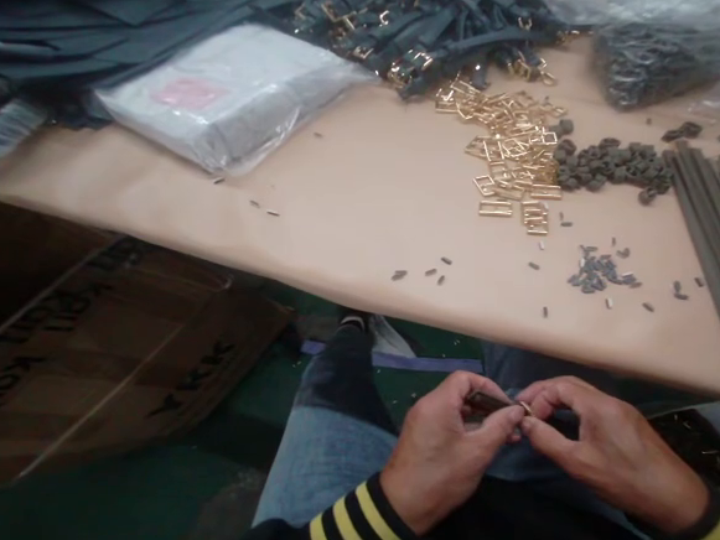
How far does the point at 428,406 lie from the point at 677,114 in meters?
0.477

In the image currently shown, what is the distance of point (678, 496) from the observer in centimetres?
16.0

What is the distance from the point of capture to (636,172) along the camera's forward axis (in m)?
0.326

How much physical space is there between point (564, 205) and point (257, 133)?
0.306 metres

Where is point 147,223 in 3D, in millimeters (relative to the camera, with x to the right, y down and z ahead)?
(-176, -52, 399)

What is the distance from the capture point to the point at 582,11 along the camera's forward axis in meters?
0.431

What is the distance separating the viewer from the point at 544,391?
0.804ft

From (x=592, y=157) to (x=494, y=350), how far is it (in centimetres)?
26.6

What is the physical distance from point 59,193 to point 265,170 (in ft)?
0.585

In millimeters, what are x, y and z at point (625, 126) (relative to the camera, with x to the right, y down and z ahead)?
(280, -202, 371)

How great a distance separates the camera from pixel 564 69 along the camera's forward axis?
0.447 meters

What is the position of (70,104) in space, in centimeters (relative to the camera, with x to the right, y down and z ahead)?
(-27.6, -21.7, 48.3)

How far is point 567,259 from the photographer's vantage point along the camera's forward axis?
299 millimetres

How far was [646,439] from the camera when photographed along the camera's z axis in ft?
0.592

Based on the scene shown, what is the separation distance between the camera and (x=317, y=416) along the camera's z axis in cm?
52.4

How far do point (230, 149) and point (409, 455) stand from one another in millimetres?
375

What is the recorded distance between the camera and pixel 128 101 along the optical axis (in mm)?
433
